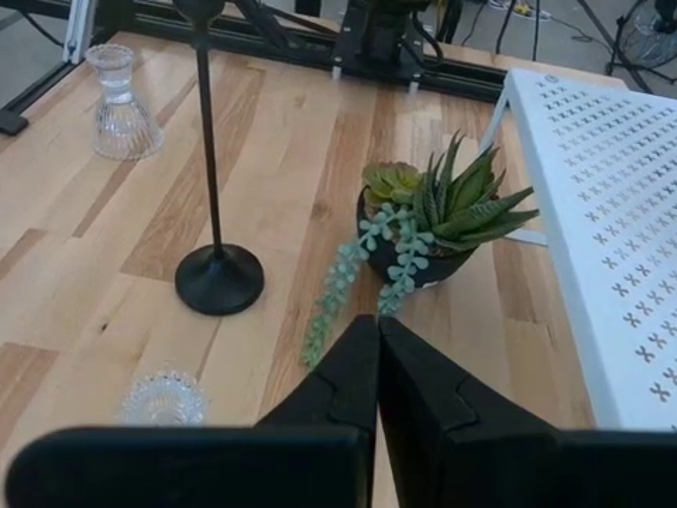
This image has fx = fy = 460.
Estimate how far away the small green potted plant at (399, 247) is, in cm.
35.2
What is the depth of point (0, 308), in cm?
31.7
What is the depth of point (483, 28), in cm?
296.2
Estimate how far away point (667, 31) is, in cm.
285.5
